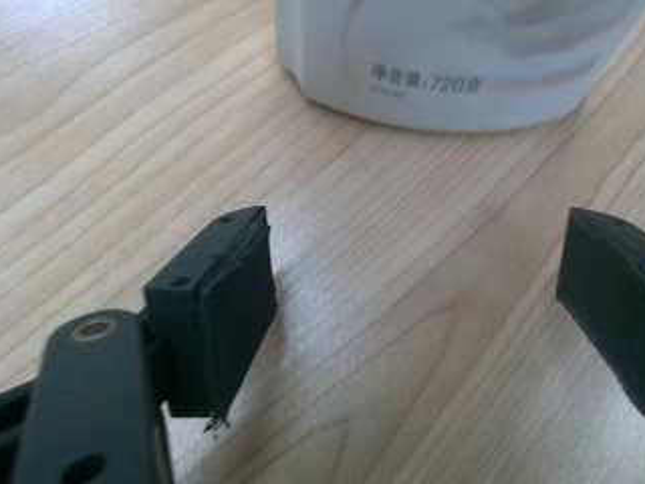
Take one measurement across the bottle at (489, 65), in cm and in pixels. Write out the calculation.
Actual size ≈ 9.4 cm
Edges: (283, 65), (603, 65)
Size in pixels = 603 - 283 = 320 px
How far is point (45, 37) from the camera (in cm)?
13.5
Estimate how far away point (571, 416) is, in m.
0.109
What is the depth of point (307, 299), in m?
0.113
